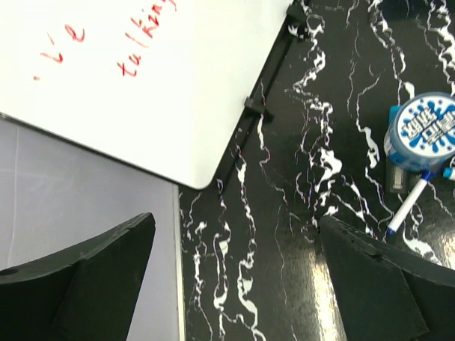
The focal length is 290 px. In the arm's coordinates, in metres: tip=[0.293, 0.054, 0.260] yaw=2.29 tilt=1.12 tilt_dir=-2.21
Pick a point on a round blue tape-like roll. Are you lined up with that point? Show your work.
Round blue tape-like roll: at (430, 129)
Going straight down, the gripper lands at: (316, 235)
Offset right in the image ~ 0.124 m
Offset up in the image ~ 0.093 m
Image right, in the arm's axes = (cos(yaw), sin(yaw)) = (cos(2.29), sin(2.29)) = (-0.659, 0.752)
Image up, in the arm's axes = (-sin(yaw), cos(yaw)) = (-0.752, -0.659)
Move = offset right * image right + offset up * image up = 0.124 * (-0.659, 0.752) + 0.093 * (-0.752, -0.659) = (-0.152, 0.032) m
Target = tip + move = (0.293, 0.054) + (-0.152, 0.032) = (0.141, 0.086) m
Distance to move = sqrt((-0.152)**2 + 0.032**2) = 0.155 m
Lined up (within 0.02 m)? 0.155 >= 0.02, so no
